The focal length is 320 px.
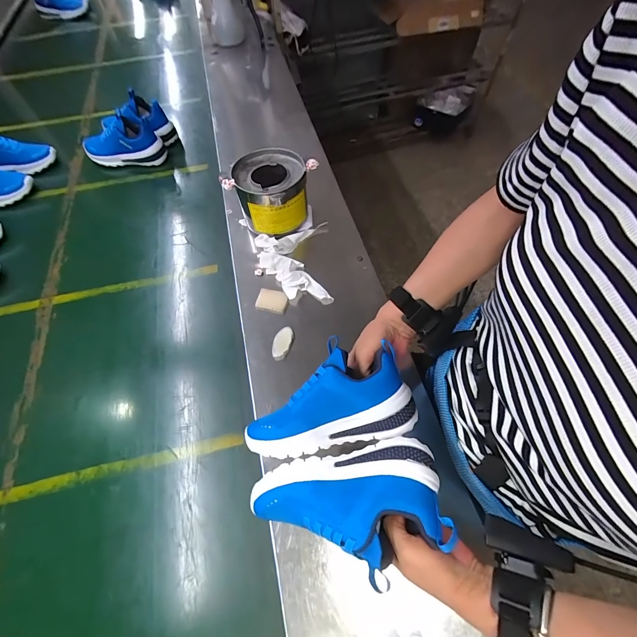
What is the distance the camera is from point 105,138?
78.4 cm

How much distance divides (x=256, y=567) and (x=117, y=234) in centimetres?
67.1

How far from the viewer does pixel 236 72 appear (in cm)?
112.5

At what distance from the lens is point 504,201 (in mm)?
319

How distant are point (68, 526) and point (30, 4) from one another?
1753 mm

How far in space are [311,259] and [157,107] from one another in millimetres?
605

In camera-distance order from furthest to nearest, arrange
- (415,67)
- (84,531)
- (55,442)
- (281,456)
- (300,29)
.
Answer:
1. (415,67)
2. (300,29)
3. (55,442)
4. (84,531)
5. (281,456)

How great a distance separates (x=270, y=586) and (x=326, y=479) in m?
0.187

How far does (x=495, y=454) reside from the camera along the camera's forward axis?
0.340m

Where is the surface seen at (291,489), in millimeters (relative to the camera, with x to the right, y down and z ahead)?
(-29, 183, 345)

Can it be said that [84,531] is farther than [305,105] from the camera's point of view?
No

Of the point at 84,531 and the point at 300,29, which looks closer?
the point at 84,531

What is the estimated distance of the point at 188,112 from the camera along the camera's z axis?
3.073 feet

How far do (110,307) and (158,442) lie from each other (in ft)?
0.973

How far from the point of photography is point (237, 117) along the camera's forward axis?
1.183 m

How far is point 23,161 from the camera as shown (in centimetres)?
79.1

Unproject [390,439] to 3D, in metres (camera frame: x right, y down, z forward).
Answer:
(0.078, 0.130, 0.348)

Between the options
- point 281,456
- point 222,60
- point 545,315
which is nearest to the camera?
point 545,315

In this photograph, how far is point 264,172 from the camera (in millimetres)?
639

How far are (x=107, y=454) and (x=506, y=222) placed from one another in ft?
2.049

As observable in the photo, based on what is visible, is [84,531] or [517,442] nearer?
[517,442]

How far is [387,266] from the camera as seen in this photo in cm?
152.0

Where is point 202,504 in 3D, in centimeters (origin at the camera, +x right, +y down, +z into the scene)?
(-16.3, 26.2, 45.2)
